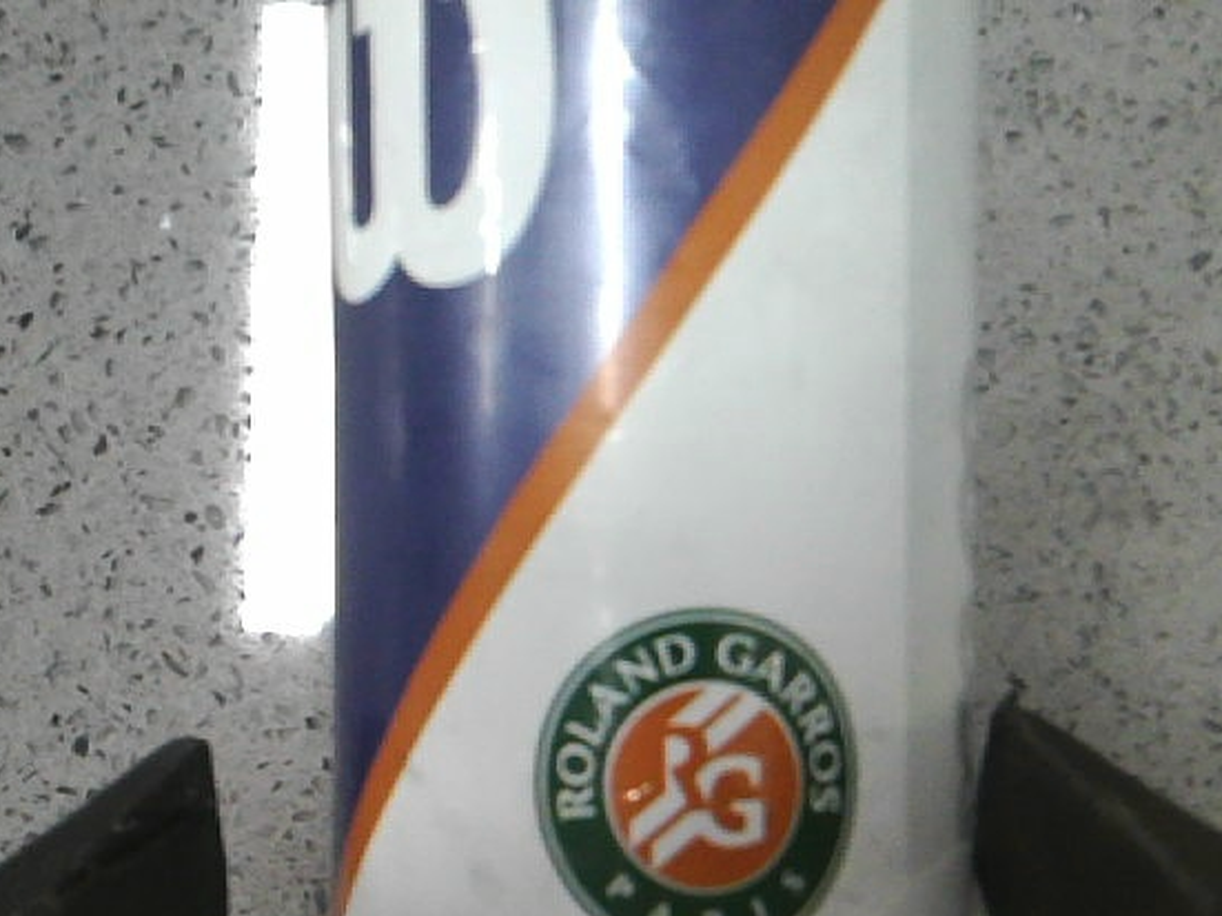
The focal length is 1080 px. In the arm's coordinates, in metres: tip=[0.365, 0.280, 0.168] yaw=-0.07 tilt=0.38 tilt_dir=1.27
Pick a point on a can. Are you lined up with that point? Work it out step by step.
Can: at (655, 238)
Where the gripper would land: (603, 804)
Error right in the image ≈ 0.001 m
Error up in the image ≈ 0.051 m
Image right, in the arm's axes = (cos(yaw), sin(yaw)) = (cos(-0.07), sin(-0.07)) = (0.998, -0.070)
Image up, in the arm's axes = (-sin(yaw), cos(yaw)) = (0.070, 0.998)
Move = error right × image right + error up × image up = 0.001 × (0.998, -0.070) + 0.051 × (0.070, 0.998) = (0.005, 0.051) m
Goal = tip + move = (0.365, 0.280) + (0.005, 0.051) = (0.370, 0.331) m
Length of the move = √(0.005² + 0.051²) = 0.051 m
Lined up (within 0.02 m)? 0.051 ≥ 0.02, so no
